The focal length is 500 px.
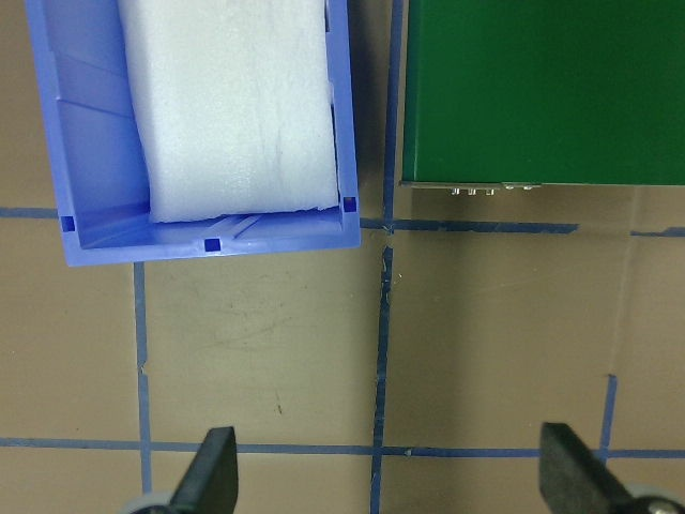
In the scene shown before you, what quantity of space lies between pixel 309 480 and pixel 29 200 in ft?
1.297

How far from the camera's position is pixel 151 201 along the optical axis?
0.438 meters

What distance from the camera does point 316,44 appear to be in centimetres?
40.6

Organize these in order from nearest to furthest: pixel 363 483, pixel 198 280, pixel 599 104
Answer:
1. pixel 599 104
2. pixel 198 280
3. pixel 363 483

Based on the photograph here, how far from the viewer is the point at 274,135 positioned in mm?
420

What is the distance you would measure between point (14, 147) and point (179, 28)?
0.200m

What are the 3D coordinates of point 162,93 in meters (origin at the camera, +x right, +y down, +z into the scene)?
(-0.157, -0.136, 0.413)

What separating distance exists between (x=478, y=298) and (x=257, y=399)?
248mm

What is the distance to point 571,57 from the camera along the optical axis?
38.7 centimetres

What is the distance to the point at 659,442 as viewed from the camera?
54.0cm

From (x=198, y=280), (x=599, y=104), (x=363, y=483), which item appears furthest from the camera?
(x=363, y=483)

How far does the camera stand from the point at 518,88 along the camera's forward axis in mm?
389

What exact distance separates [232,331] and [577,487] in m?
0.420

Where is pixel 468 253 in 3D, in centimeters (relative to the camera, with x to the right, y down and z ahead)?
(11.4, -0.4, 49.0)

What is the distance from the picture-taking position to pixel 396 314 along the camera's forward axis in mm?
500

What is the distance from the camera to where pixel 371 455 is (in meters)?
0.528

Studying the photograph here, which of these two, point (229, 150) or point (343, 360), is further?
point (343, 360)

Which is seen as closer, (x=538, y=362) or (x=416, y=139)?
(x=416, y=139)

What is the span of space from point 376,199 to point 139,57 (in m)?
0.235

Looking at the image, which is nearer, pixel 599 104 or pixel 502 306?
pixel 599 104

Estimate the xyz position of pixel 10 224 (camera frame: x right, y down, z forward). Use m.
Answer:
(-0.325, -0.032, 0.474)

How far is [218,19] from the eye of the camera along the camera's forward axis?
404 mm

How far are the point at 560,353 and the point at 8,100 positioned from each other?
0.583 meters
